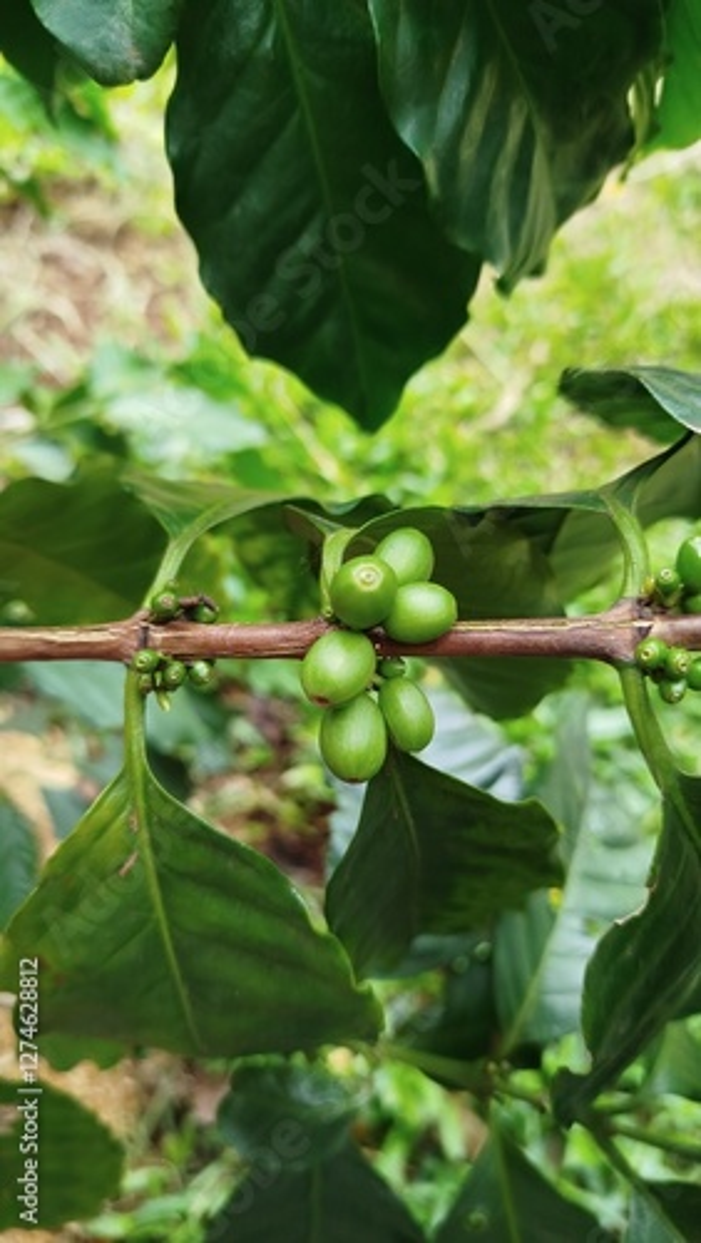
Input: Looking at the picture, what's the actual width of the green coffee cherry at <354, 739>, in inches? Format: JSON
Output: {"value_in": 0.5}
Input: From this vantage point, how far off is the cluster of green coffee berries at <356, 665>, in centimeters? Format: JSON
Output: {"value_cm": 35.0}
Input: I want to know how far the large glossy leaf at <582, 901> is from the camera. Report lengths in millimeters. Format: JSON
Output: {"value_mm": 565}
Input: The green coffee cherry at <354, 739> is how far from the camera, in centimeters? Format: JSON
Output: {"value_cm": 35.6}
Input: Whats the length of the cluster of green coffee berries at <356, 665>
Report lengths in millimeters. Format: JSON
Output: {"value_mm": 44}
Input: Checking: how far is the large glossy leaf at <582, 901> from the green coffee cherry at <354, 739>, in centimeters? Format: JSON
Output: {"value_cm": 22.6}
